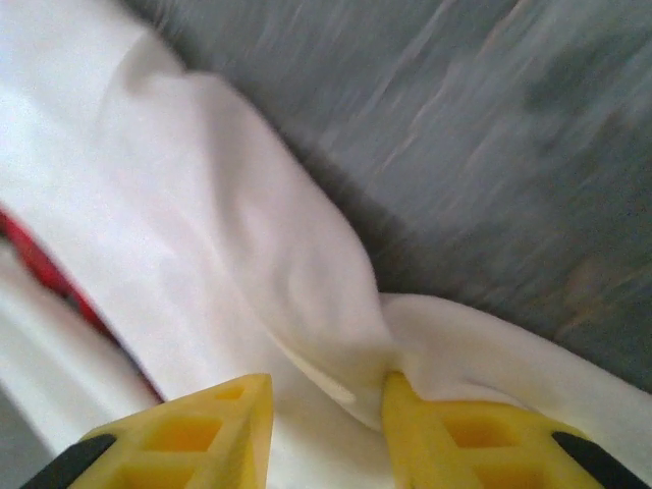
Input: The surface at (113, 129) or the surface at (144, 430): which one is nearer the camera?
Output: surface at (144, 430)
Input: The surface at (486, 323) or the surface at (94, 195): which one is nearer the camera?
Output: surface at (486, 323)
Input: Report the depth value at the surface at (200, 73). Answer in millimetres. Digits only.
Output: 96
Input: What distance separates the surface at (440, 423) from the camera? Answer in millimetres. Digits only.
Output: 67
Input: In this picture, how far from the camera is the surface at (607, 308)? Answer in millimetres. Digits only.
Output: 63
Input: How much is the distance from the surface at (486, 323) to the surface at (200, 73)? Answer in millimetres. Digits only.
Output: 85
